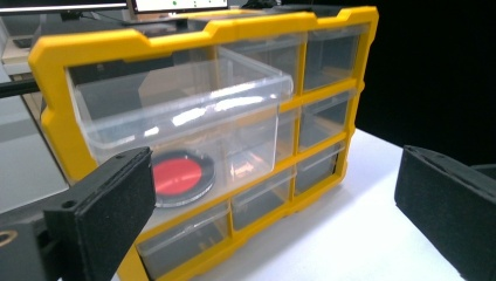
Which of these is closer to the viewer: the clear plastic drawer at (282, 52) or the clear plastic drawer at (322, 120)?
the clear plastic drawer at (282, 52)
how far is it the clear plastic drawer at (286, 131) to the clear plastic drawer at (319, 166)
approx. 14.0 centimeters
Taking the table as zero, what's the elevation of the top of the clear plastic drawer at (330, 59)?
approx. 29.0 centimeters
